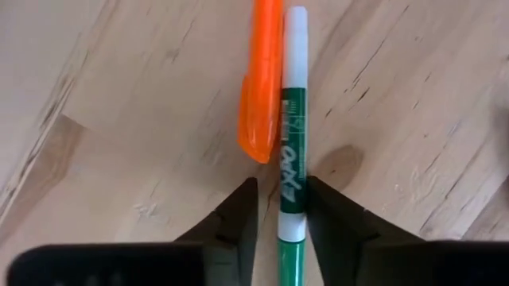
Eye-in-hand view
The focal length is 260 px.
* **length of the green label at (294, 124):** 3.9 cm
* **the green label at (294, 124) range from camera:** 7.9 cm
